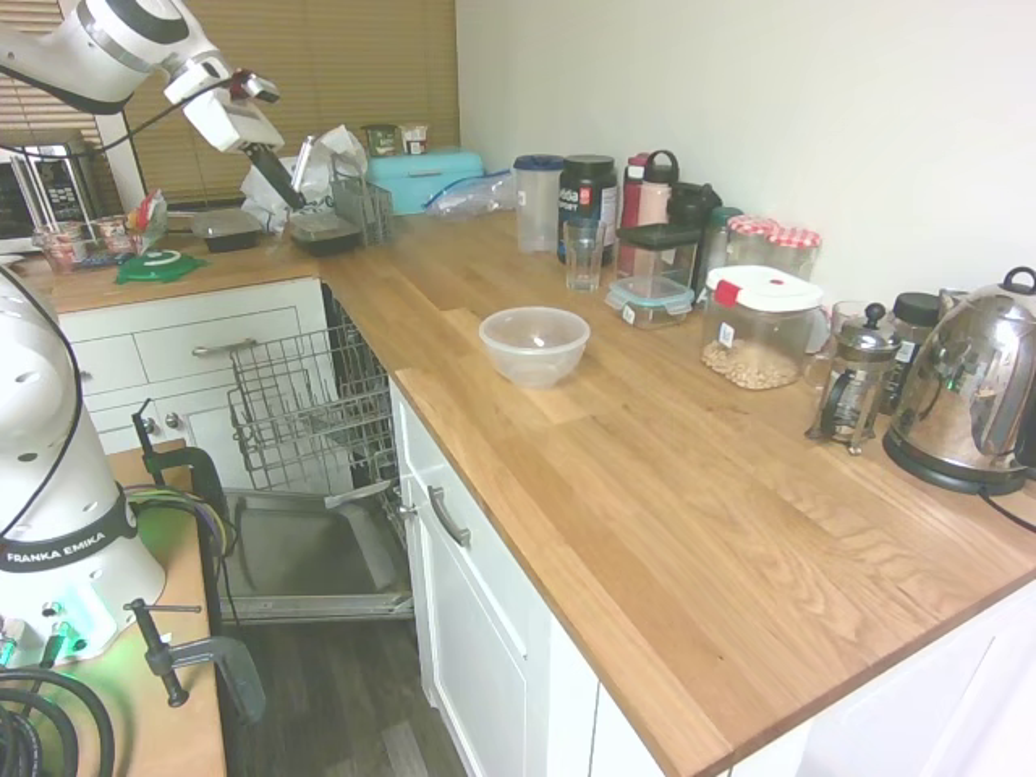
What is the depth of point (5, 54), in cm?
70.0
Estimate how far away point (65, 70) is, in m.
0.769
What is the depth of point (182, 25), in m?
0.804
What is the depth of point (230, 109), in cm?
86.8
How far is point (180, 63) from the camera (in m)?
0.848
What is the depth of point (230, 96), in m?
0.875
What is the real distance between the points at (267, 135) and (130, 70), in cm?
18.7
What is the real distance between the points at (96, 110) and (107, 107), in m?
0.014
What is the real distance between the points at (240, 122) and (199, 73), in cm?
7.4
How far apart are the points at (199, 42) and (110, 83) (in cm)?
13.0
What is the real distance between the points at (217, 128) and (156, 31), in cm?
12.1
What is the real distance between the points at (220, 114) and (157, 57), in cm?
9.7
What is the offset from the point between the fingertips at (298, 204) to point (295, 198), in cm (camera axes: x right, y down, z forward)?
-0.1, -0.6, -1.2
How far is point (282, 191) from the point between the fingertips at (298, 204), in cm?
2.9
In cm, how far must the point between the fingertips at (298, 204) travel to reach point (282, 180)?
4.1
